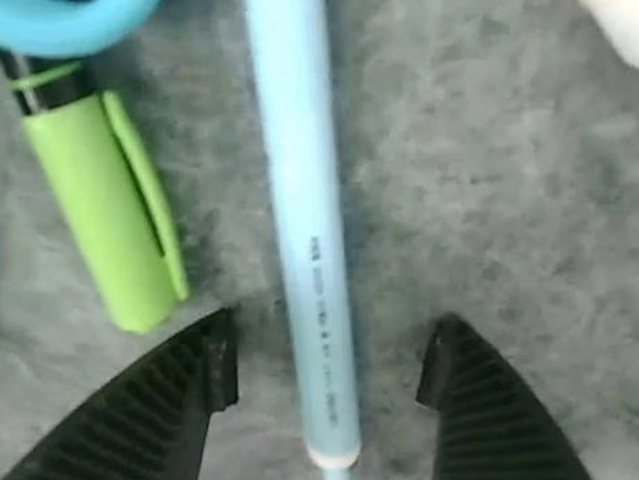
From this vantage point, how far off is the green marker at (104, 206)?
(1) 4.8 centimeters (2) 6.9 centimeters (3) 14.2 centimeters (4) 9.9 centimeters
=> 4
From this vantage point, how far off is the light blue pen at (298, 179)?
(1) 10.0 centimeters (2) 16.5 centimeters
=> 1
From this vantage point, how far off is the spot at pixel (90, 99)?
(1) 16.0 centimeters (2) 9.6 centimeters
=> 2
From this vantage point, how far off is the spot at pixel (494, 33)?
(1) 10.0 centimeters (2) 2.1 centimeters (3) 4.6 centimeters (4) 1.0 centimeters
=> 1
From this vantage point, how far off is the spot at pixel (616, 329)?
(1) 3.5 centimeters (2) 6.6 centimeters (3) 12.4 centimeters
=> 3
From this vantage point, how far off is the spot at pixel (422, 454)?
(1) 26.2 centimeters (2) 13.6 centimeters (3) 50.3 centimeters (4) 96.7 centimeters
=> 2
